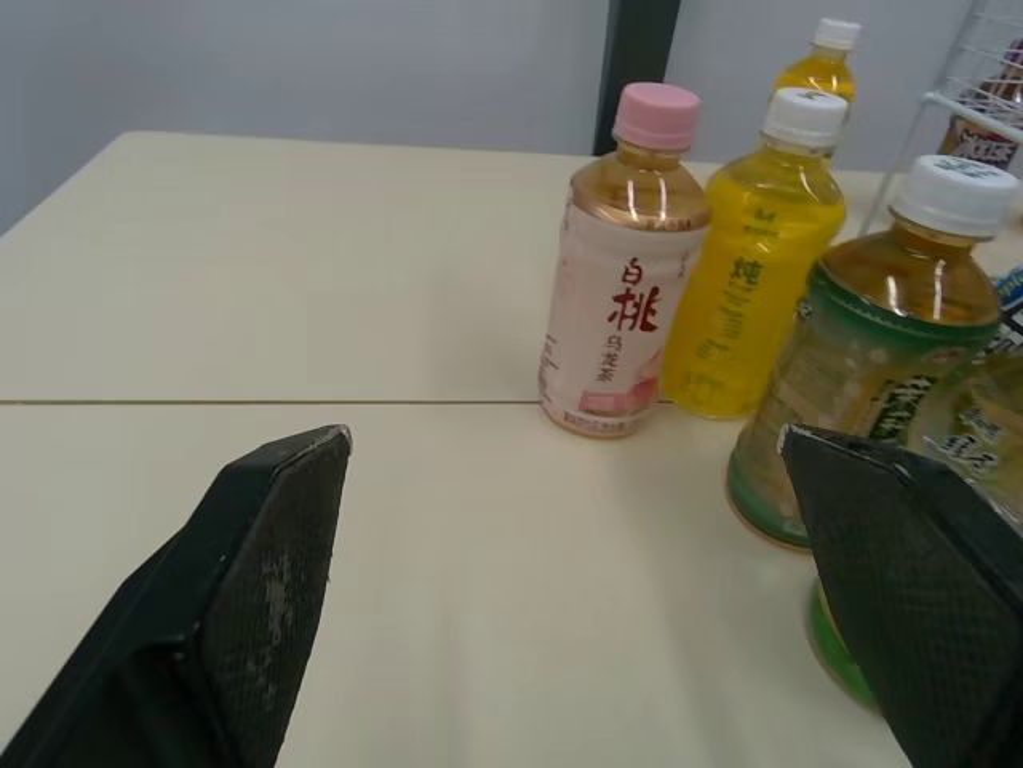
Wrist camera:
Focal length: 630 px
* **the pink-capped bottle seen at (622, 279) major axis length:** 0.157 meters.
* **the pink-capped bottle seen at (622, 279) width (real):** 0.055 meters.
